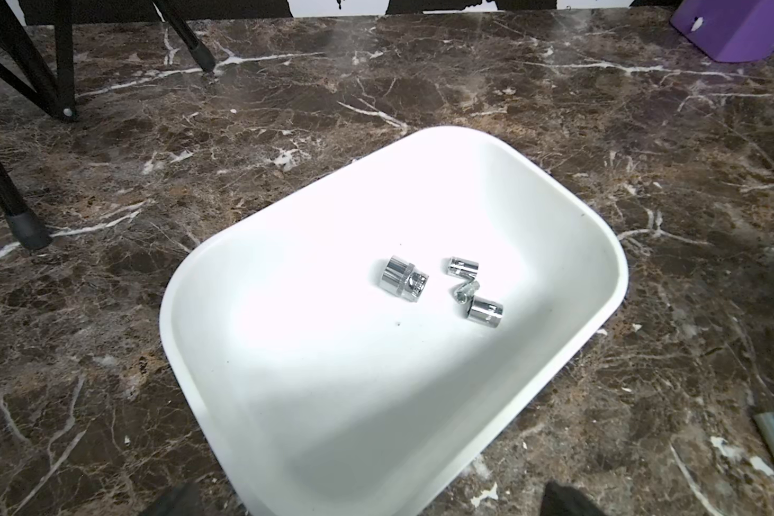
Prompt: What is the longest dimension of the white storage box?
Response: 9.5 inches

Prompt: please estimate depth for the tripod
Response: 9.5 inches

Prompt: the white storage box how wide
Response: 6.5 inches

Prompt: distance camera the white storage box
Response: 8.7 inches

